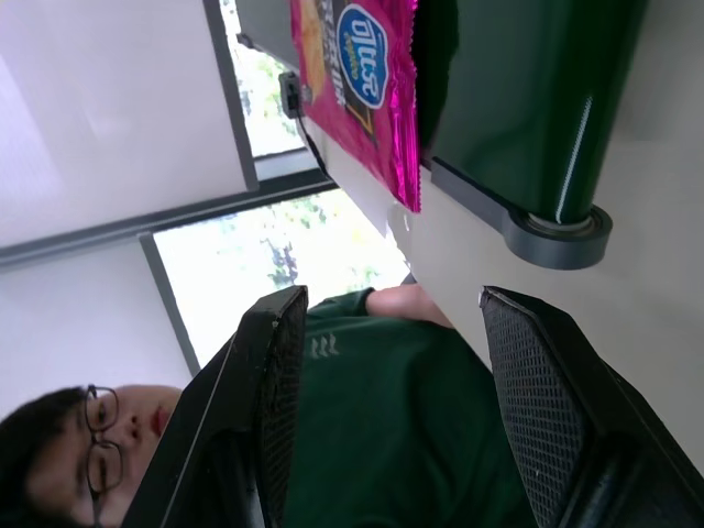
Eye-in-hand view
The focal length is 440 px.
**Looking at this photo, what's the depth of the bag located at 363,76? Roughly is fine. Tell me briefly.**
About 8 in.

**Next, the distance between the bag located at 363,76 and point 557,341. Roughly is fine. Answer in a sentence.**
It's about 6 in.

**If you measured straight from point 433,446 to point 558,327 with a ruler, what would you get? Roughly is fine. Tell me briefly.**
Looks like 21 in.

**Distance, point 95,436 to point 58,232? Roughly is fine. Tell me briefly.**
Around 23 in.

